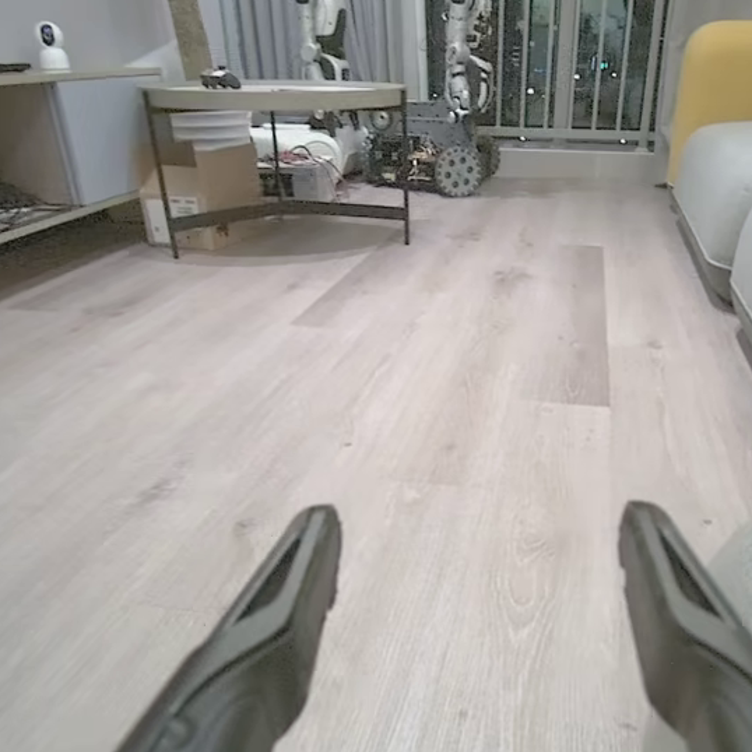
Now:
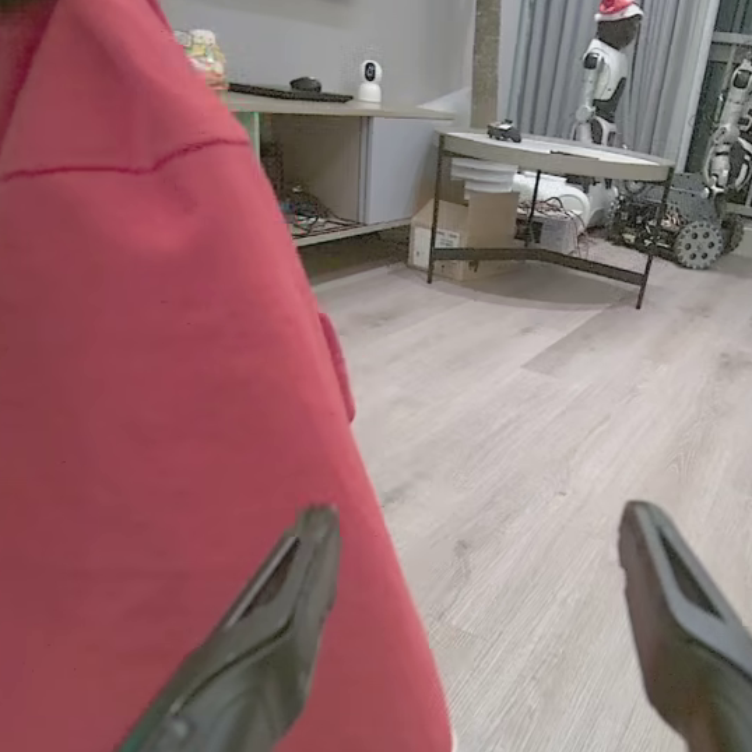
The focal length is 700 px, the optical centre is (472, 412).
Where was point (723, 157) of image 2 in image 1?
[460, 77]
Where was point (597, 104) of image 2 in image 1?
[321, 40]
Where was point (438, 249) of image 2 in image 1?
[176, 219]
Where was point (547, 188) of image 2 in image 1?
[288, 137]
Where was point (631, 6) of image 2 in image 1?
out of view
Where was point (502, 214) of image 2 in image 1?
[240, 170]
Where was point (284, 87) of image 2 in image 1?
out of view
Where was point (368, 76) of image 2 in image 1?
[46, 40]
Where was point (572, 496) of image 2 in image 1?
[359, 444]
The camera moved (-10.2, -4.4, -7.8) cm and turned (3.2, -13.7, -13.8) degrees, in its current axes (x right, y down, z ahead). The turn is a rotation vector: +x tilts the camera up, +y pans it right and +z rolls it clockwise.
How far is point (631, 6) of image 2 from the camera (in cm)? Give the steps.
In image 1: out of view, so can't triangulate
Depth ≈ 318.2 cm
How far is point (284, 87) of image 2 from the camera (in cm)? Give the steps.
In image 1: out of view, so can't triangulate
Depth ≈ 231.1 cm
